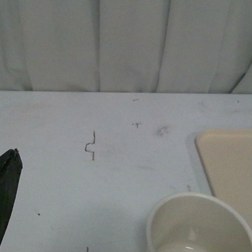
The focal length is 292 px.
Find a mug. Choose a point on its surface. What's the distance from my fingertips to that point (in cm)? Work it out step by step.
Where the fingertips would meet: pixel (132, 152), depth ≈ 10.2 cm
Mug: pixel (202, 232), depth ≈ 31.9 cm
Forward = object depth − fingertip depth = 31.9 − 10.2 = 21.7 cm
Right of the fingertips ≈ 9.7 cm
Down from the fingertips ≈ 13.6 cm
Straight-line distance = √(forward² + right² + down²) = √(21.7² + 9.7² + 13.6²) = 27.4 cm
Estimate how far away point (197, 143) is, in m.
0.48
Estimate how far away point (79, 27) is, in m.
0.52
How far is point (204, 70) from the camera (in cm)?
57.1
